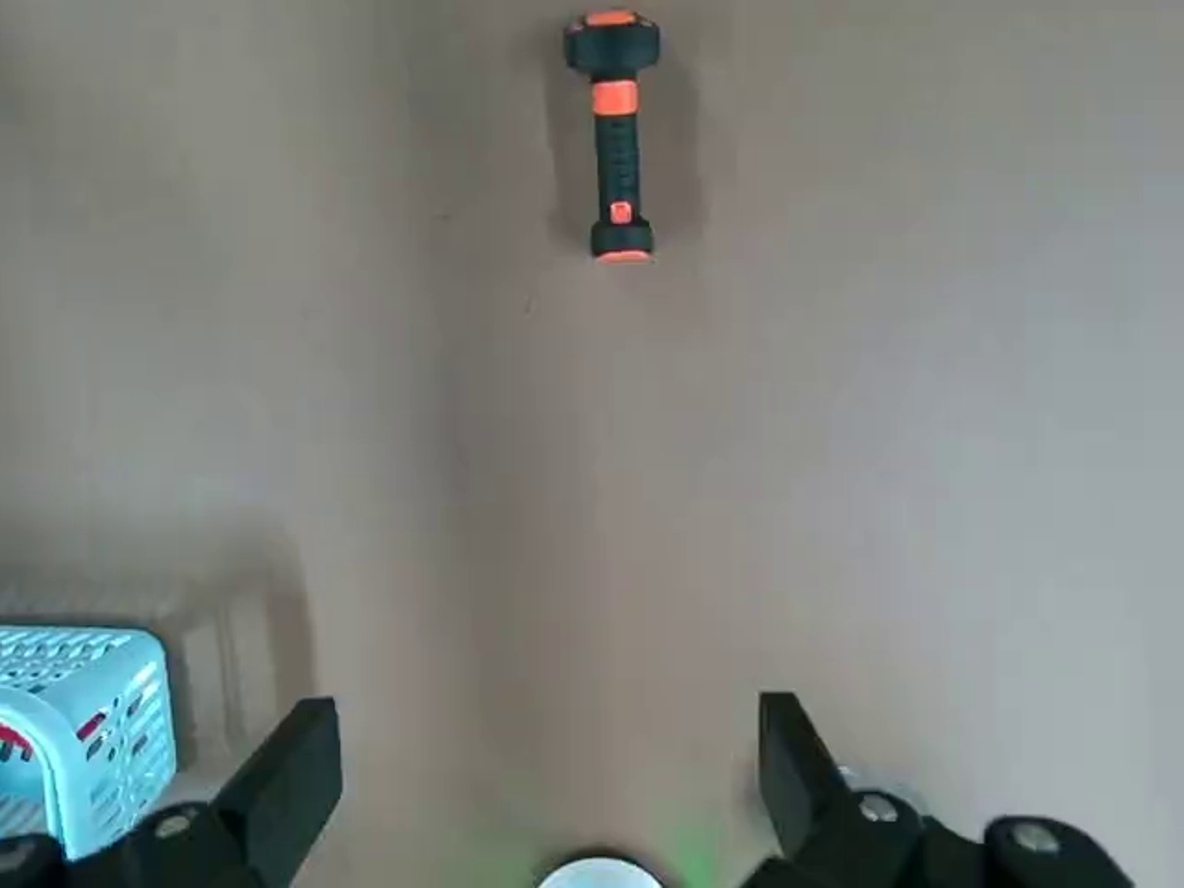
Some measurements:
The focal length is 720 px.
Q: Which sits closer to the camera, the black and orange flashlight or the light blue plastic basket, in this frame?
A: the black and orange flashlight
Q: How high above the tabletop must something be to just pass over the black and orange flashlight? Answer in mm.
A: 84 mm
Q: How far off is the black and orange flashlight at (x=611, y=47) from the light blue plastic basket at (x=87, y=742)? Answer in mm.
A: 668 mm
